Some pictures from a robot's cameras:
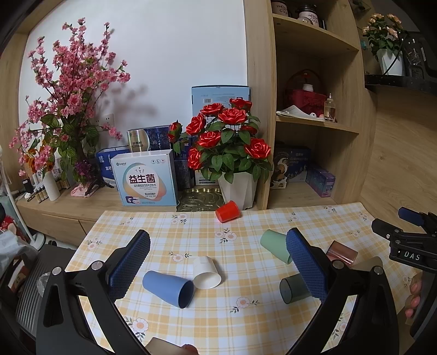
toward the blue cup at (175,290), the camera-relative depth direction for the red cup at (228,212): closer
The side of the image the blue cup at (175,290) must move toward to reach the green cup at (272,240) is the right.
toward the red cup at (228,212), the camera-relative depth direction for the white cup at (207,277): farther
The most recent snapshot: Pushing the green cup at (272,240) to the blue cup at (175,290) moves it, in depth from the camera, closer
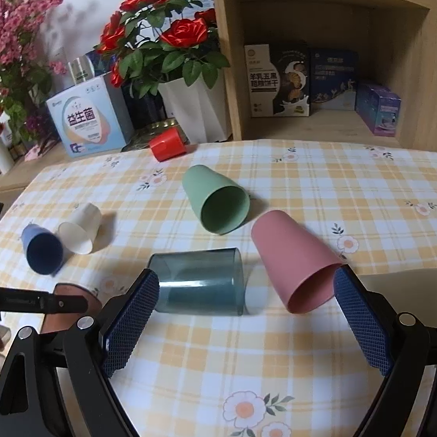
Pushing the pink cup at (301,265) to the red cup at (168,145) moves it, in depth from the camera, farther
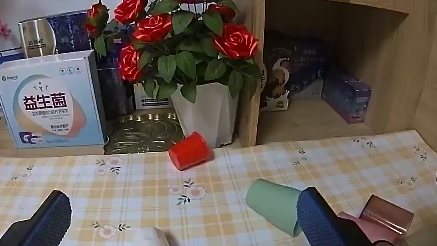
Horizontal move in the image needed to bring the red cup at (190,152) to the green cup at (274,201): right.
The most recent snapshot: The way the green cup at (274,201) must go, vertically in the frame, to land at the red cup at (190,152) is up.
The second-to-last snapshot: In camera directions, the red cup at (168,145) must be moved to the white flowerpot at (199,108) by 0.058 meters to the right, 0.084 meters up and 0.012 meters forward.
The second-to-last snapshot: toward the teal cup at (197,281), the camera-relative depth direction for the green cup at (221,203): closer
